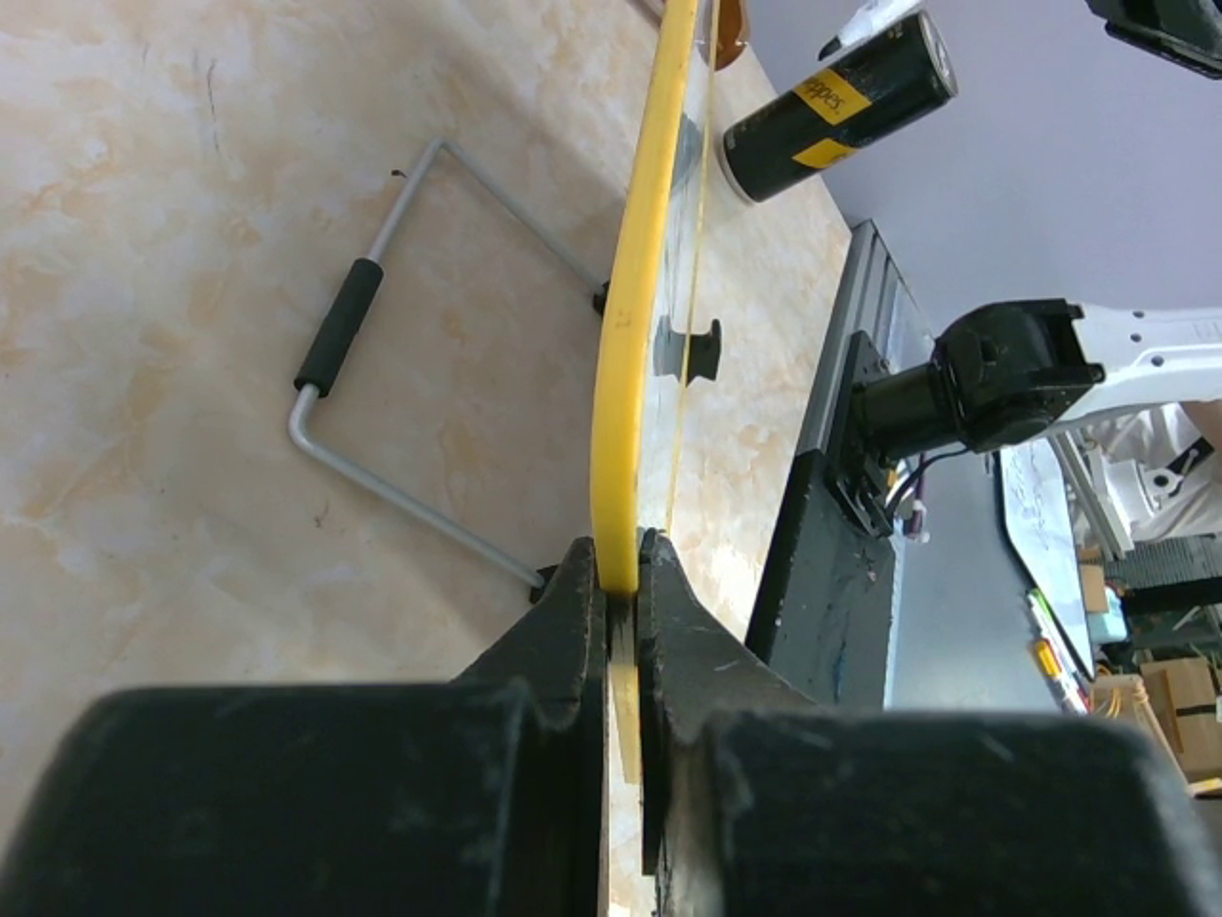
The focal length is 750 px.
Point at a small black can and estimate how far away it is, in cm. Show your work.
Position in the image: (898, 77)
Edge pixels: (814, 74), (859, 148)
Size in the image = sqrt((859 - 814)**2 + (148 - 74)**2) = 87 px
Physical size ~ 5.4 cm
Depth = focal length * physical size / size in the image = 750 * 5.4 / 87 = 46.6 cm
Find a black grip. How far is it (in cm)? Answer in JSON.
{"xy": [319, 367], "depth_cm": 22.2}
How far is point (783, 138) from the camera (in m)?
0.49
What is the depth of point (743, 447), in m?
0.43
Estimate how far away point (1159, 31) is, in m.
0.24
